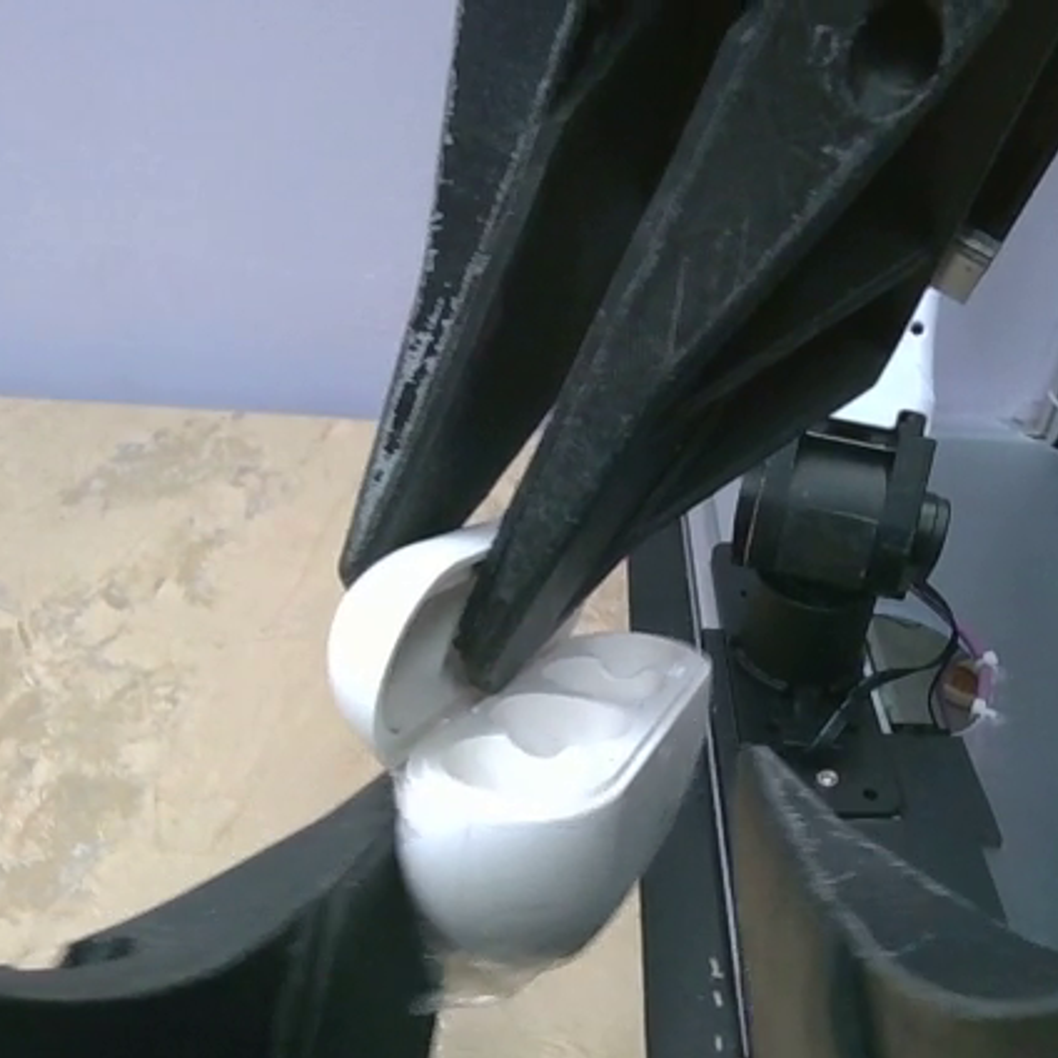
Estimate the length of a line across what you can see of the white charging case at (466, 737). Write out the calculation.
Physical span ≈ 4.3 cm
Edge pixels: (327, 654), (654, 850)
Span in the image = √((654 − 327)² + (850 − 654)²) = 381 px
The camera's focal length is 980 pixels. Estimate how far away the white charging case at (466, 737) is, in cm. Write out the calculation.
Depth = focal length × physical span ÷ span in the image = 980 × 4.3 ÷ 381 = 11.1 cm
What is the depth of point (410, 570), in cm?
10.5
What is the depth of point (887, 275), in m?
0.122
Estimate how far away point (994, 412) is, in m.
0.737
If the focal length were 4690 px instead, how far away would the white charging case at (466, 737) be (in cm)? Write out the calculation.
Depth = focal length × physical span ÷ span in the image = 4690 × 4.3 ÷ 381 = 52.9 cm
